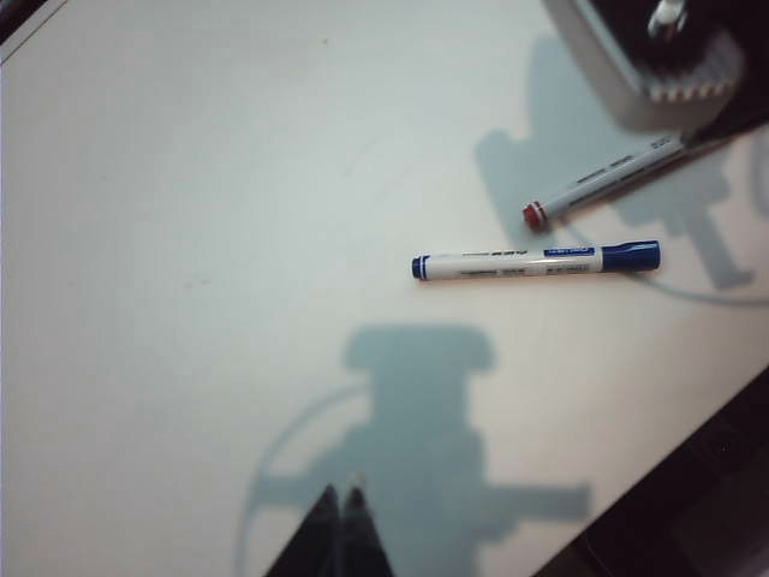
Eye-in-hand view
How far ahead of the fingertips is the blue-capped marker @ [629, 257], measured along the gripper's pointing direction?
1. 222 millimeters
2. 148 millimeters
1. 222 millimeters
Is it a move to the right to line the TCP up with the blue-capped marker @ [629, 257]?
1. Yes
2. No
1. Yes
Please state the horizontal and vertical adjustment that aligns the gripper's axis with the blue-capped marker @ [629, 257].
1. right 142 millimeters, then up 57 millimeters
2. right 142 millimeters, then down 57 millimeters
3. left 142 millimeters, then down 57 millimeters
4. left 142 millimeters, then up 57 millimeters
2. right 142 millimeters, then down 57 millimeters
